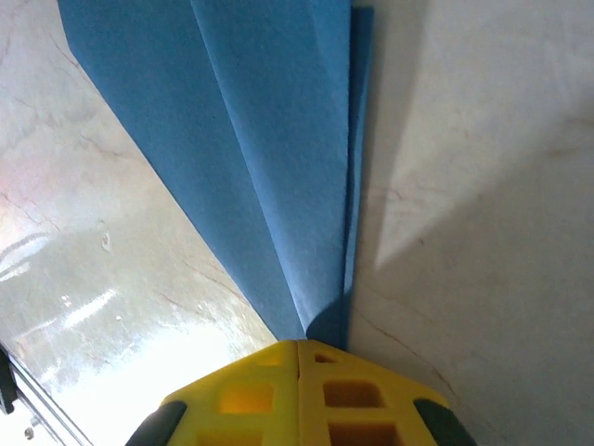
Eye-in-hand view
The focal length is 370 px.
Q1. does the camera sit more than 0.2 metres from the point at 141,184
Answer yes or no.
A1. No

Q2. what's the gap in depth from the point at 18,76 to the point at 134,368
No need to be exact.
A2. 0.02 metres

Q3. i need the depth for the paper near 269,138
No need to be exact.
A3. 0.08 metres

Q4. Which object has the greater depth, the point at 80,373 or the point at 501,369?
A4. The point at 80,373

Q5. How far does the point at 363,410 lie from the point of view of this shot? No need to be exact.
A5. 0.06 metres

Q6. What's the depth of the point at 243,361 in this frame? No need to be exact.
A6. 0.08 metres

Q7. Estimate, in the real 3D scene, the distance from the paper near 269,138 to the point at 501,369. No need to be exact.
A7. 0.06 metres

